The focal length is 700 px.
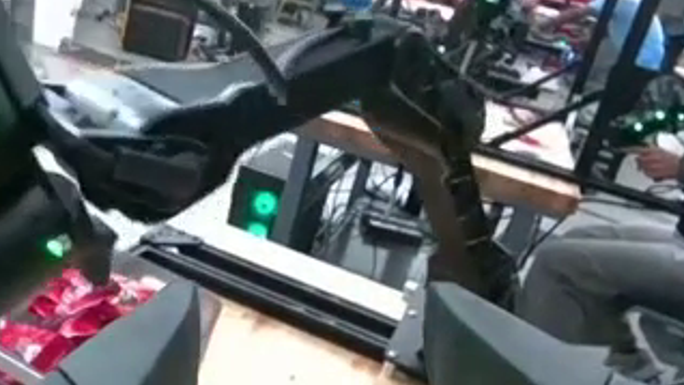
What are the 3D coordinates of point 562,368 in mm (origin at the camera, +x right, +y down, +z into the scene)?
(24, 19, 79)

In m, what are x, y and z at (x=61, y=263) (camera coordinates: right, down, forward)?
(-0.120, 0.030, 0.285)

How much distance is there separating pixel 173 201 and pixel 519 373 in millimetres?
255

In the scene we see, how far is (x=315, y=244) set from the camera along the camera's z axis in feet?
8.53

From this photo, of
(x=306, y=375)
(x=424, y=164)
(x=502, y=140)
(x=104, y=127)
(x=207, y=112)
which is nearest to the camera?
(x=104, y=127)

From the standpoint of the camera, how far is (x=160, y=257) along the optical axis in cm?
81.0

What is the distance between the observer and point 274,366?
69.8 cm

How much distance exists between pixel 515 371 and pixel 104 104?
0.27 m

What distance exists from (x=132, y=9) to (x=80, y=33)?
1.506 feet

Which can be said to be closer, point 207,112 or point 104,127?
point 104,127

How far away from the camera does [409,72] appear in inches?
17.17

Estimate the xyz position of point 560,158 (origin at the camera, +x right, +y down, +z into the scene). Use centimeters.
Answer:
(59.6, -9.5, 201.8)

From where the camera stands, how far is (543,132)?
233.7cm

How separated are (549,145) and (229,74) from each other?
6.235ft

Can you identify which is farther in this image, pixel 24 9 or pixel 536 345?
pixel 24 9

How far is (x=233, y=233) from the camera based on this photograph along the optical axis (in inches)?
36.79

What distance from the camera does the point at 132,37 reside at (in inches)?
211.51

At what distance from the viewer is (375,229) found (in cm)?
293.6

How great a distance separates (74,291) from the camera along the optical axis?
558 millimetres

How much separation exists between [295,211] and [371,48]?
5.593 feet

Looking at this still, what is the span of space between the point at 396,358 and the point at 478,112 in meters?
0.34

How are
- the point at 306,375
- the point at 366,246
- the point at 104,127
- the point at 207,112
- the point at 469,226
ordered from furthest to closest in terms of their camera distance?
the point at 366,246
the point at 306,375
the point at 469,226
the point at 207,112
the point at 104,127
